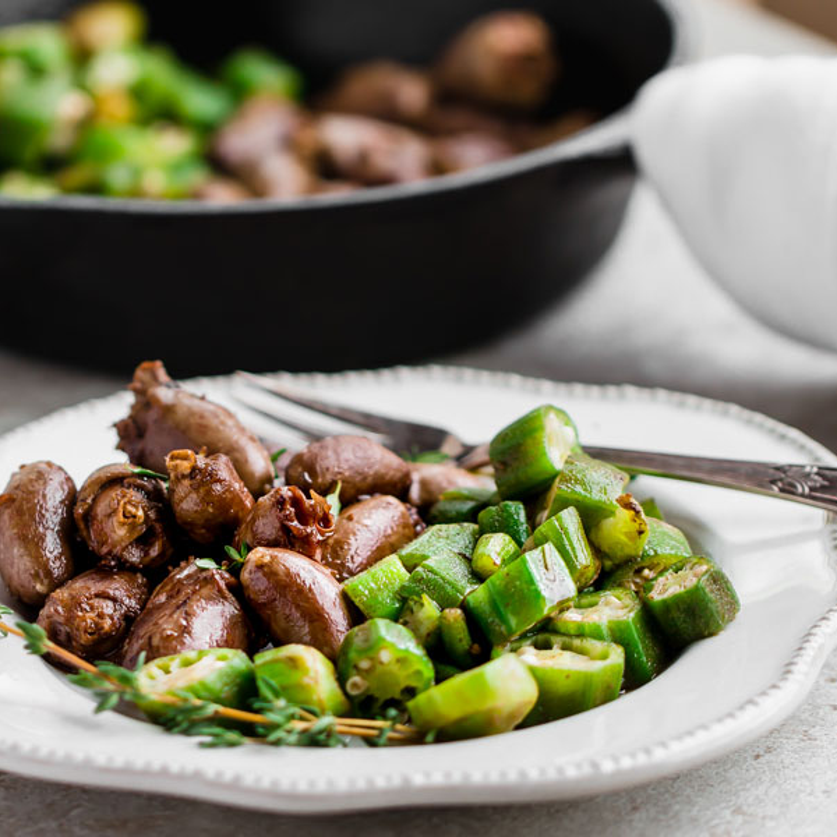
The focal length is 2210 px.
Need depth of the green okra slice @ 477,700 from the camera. About 44.4 centimetres
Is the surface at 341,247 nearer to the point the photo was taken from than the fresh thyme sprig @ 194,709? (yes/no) No
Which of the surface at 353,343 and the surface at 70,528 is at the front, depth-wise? The surface at 70,528
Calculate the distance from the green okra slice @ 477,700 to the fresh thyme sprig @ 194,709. About 5.7 centimetres
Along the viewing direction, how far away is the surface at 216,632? About 46.8 centimetres
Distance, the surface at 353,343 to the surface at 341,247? About 3.9 centimetres
